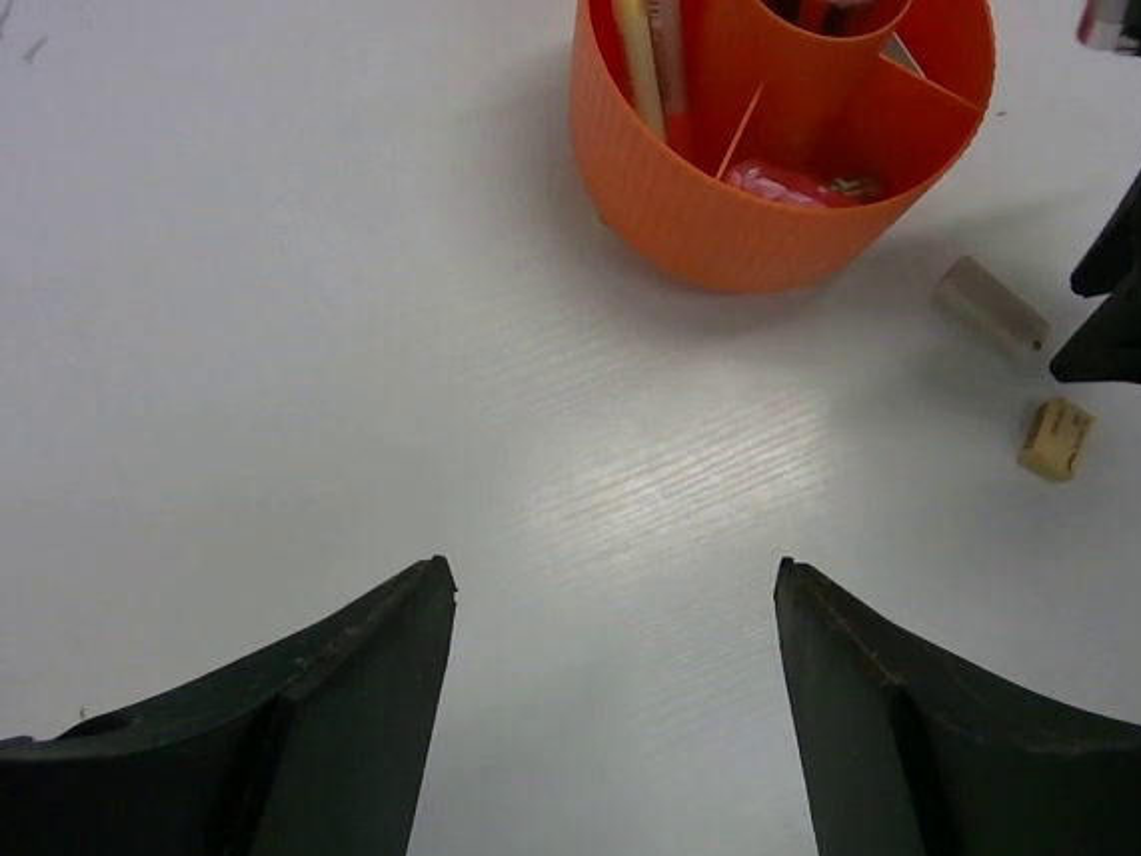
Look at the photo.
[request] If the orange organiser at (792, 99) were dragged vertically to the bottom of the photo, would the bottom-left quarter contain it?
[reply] No.
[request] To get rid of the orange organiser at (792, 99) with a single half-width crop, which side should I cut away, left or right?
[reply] Right.
